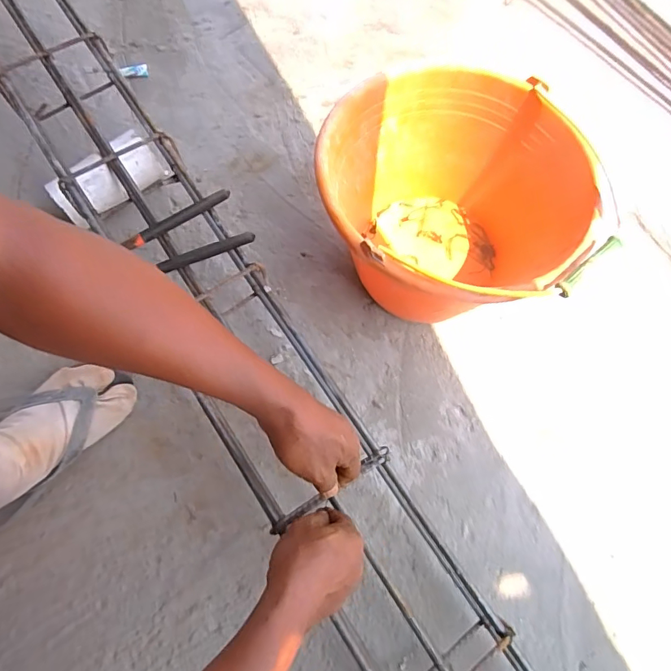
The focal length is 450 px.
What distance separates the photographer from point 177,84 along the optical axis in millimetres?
791

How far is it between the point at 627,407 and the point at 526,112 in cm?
42.4

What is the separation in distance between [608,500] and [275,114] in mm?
780

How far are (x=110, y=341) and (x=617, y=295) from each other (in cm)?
68.3

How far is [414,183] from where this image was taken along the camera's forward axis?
0.66m

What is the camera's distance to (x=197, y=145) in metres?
0.75

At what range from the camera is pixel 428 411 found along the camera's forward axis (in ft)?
2.01

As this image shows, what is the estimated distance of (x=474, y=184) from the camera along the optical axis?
2.097 feet

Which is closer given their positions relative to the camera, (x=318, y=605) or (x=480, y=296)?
(x=318, y=605)

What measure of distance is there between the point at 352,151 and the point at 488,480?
1.498 ft

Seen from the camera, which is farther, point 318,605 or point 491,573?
point 491,573

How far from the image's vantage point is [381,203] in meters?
0.69

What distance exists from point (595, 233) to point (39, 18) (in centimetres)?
104.7

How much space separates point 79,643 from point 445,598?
1.438ft

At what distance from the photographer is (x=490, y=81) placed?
50.8 centimetres

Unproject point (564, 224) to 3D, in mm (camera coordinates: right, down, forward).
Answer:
(295, -143, 577)

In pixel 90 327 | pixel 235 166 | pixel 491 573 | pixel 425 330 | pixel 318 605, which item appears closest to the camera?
pixel 90 327

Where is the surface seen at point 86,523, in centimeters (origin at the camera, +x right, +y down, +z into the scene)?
(-31.5, 23.8, 56.9)

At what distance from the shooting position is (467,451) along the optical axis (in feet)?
1.96

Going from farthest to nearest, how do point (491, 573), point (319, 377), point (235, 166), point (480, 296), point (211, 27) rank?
point (211, 27), point (235, 166), point (491, 573), point (319, 377), point (480, 296)

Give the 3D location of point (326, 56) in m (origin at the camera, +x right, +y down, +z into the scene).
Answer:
(-0.017, -0.509, 0.819)

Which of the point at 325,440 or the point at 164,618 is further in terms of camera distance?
the point at 164,618

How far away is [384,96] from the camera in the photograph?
525 millimetres
